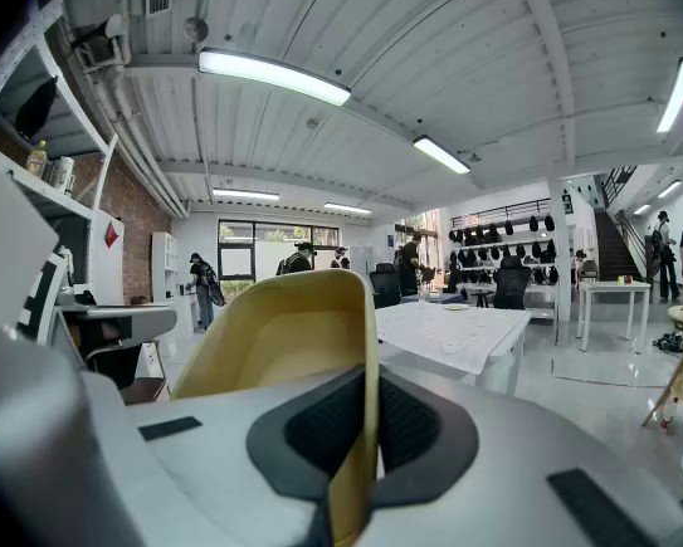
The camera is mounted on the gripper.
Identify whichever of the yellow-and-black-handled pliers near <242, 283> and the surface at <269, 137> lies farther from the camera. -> no yellow-and-black-handled pliers in this image
How far away does the table near <452, 332> sit from the point where this was shot in feet? Digits only. -> 2.0
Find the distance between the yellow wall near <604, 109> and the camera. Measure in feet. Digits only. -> no yellow wall in this image
